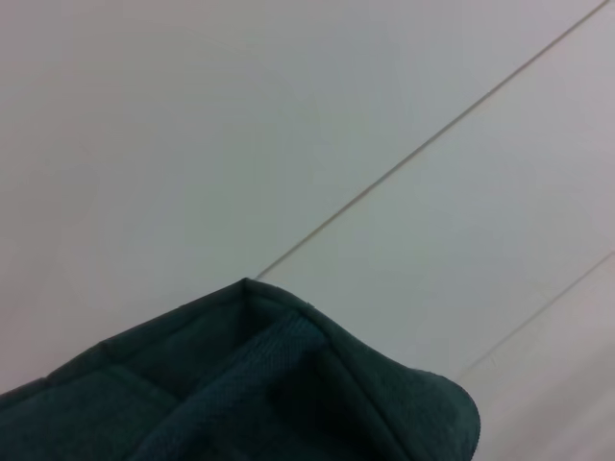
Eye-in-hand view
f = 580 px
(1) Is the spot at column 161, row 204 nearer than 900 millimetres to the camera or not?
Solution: yes
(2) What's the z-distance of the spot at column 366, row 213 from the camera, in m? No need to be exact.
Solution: Around 0.47 metres.
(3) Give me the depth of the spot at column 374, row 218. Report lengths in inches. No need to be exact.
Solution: Estimated at 19 inches.
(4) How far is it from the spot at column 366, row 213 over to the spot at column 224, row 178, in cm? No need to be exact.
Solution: The distance is about 14 centimetres.
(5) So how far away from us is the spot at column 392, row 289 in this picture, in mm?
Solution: 552 millimetres, roughly.
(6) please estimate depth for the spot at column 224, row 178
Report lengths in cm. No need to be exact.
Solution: It's 39 centimetres away.
